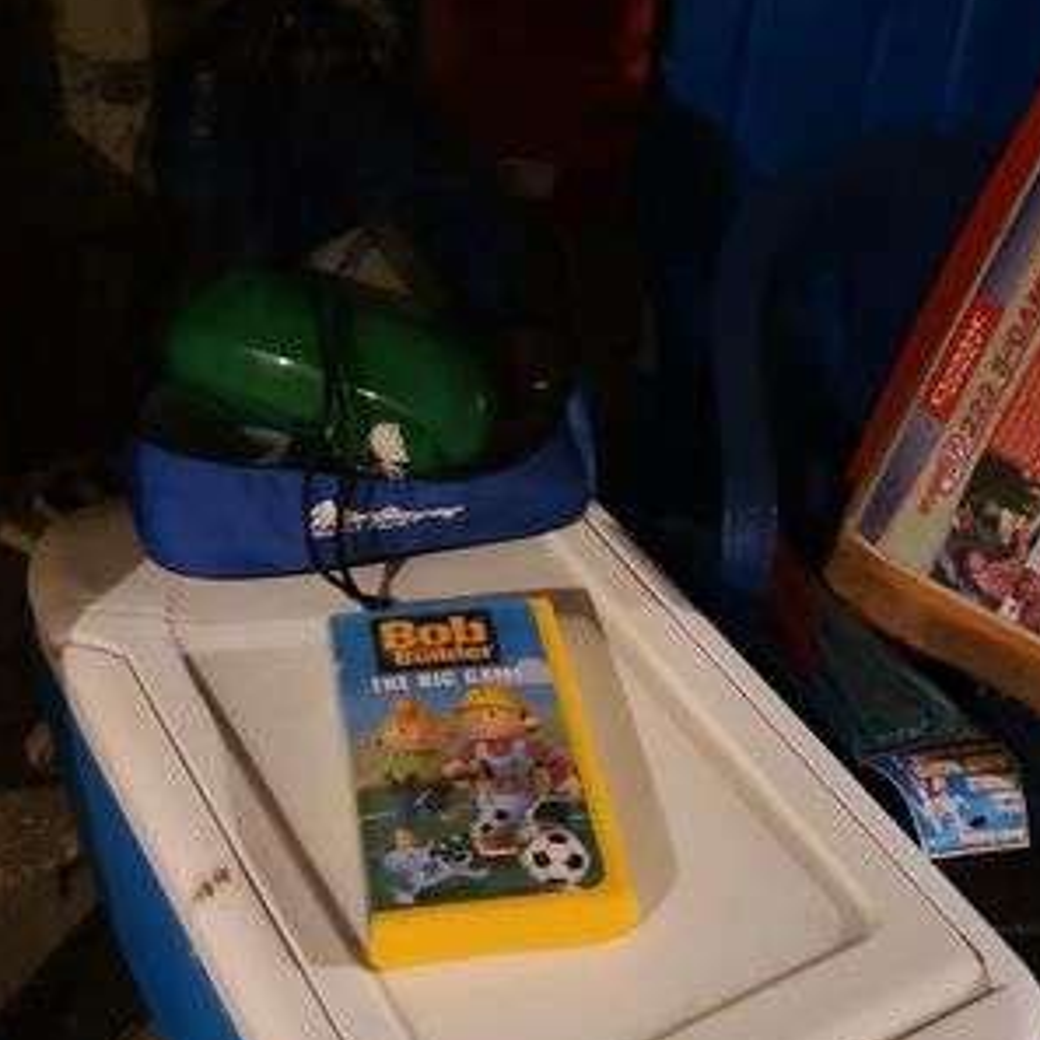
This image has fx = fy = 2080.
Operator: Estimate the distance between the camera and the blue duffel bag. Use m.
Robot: 1.136 m
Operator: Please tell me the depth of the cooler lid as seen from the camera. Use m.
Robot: 0.947 m
